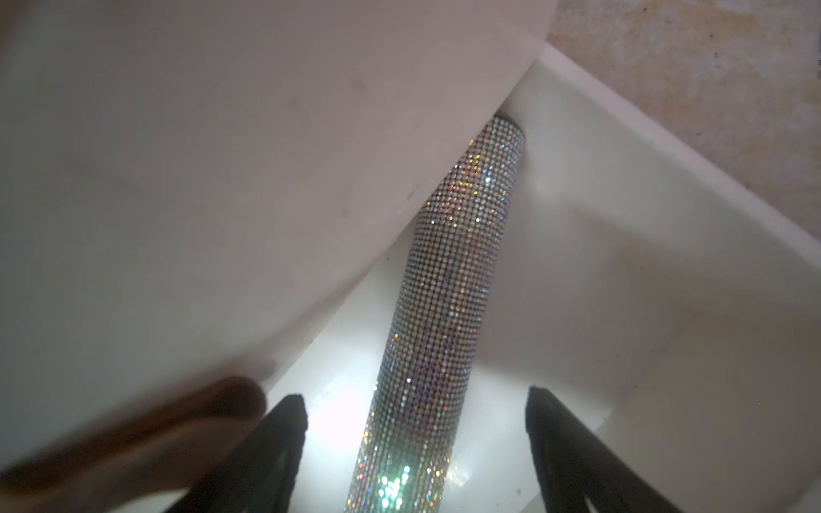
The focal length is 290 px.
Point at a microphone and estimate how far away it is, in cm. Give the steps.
Location: (444, 311)
Edges: (395, 308), (479, 328)
Span in pixels = √((479 - 395)² + (328 - 308)²) = 86 px
Physical span ≈ 3.8 cm
Depth = focal length × physical span / span in pixels = 290 × 3.8 / 86 = 12.8 cm
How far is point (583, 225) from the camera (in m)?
0.151
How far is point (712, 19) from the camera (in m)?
0.148
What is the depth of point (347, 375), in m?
0.163
